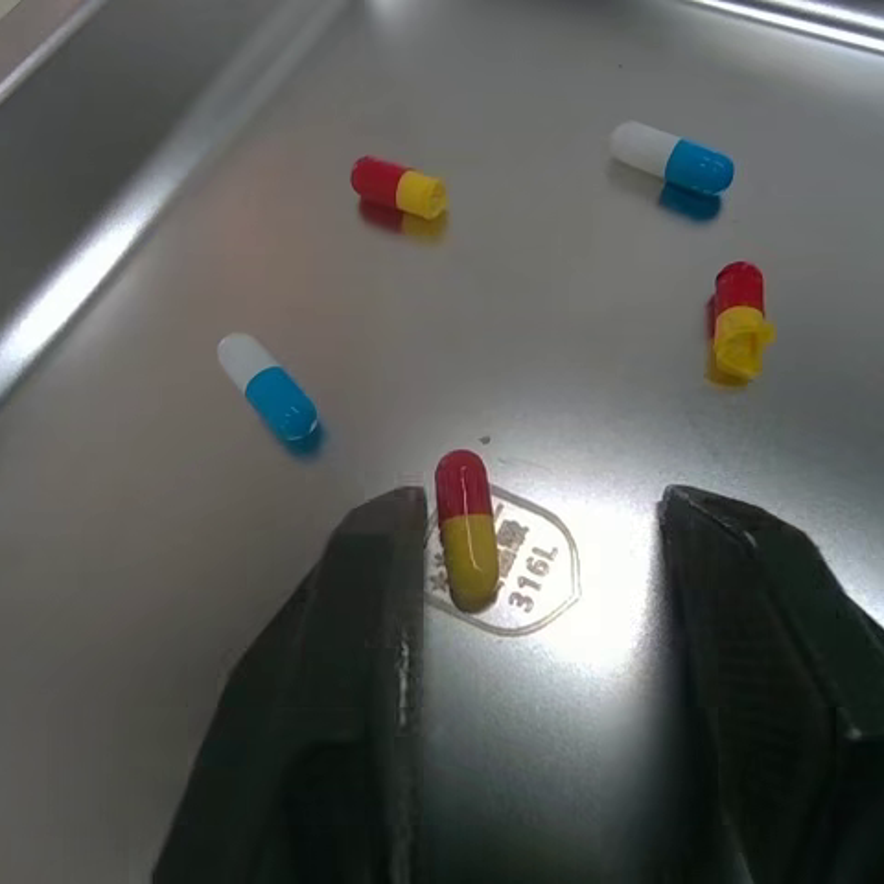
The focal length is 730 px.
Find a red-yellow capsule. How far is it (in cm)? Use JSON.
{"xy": [459, 479], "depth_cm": 10.4}
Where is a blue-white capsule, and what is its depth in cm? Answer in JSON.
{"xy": [275, 396], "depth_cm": 10.8}
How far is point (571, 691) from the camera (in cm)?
9.4
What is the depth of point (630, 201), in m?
0.133
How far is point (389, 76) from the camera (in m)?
0.151
